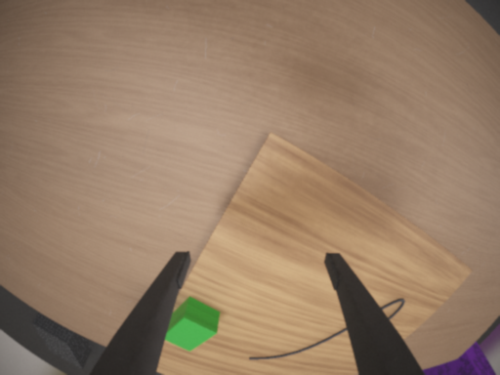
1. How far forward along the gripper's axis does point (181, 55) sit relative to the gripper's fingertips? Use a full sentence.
Looking down the gripper's axis, the fingertips are behind point (181, 55) by 6.4 cm.
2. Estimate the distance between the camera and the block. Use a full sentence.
The picture puts the block at a depth of 19.5 cm.
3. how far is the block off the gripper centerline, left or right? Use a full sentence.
The left/right gap between the gripper fingers and the block measures 5.9 cm left.
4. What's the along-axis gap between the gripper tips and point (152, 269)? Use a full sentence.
Looking down the gripper's axis, the fingertips are behind point (152, 269) by 6.3 cm.
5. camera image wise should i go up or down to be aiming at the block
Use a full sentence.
To face the block head-on, the arm should shift in its camera frame down.
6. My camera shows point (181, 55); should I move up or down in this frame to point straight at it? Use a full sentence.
Aiming the end effector at point (181, 55) requires, in the camera image, a move up.
